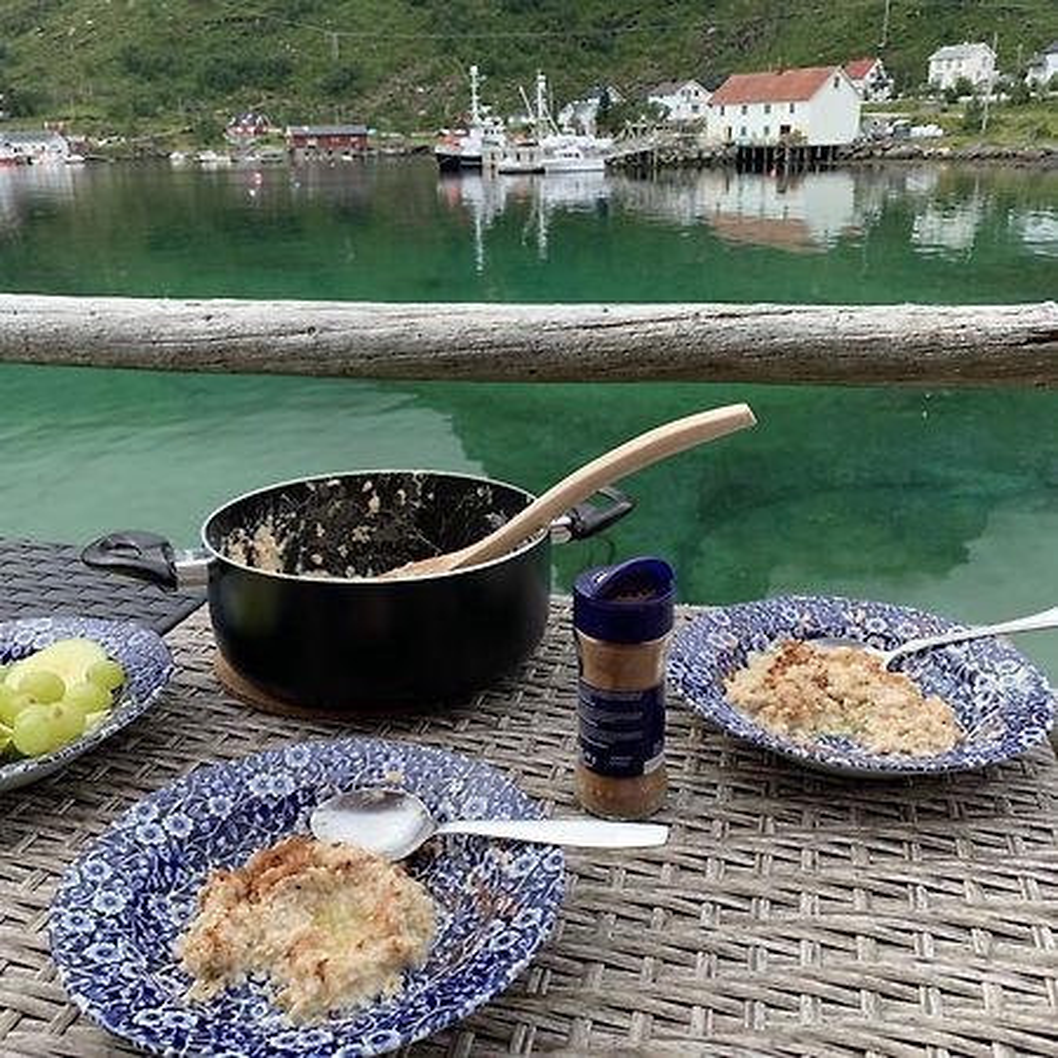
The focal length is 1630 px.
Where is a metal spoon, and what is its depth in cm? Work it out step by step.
Location: (417, 826)
Endpoints: (309, 821), (666, 835)
Span in the image = √((666 − 309)² + (835 − 821)²) = 357 px
Actual span ≈ 18.9 cm
Distance from the camera = focal length × actual span / span in the image = 1630 × 18.9 / 357 = 86.3 cm
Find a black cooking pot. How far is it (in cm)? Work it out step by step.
Location: (337, 588)
Endpoints: (92, 565), (628, 509)
Span in the image = √((628 − 92)² + (565 − 509)²) = 539 px
Actual span ≈ 32.5 cm
Distance from the camera = focal length × actual span / span in the image = 1630 × 32.5 / 539 = 98.3 cm
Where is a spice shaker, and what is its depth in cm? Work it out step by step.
Location: (621, 685)
Endpoints: (619, 817), (628, 560)
Span in the image = √((628 − 619)² + (817 − 560)²) = 257 px
Actual span ≈ 13.8 cm
Distance from the camera = focal length × actual span / span in the image = 1630 × 13.8 / 257 = 87.5 cm
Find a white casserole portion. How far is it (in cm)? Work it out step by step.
Location: (309, 927)
Endpoints: (177, 941), (436, 918)
Span in the image = √((436 − 177)² + (941 − 918)²) = 260 px
Actual span ≈ 12.6 cm
Distance from the camera = focal length × actual span / span in the image = 1630 × 12.6 / 260 = 79.0 cm
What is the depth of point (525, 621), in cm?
100.2
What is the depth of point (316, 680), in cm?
97.4
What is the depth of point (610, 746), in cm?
88.4
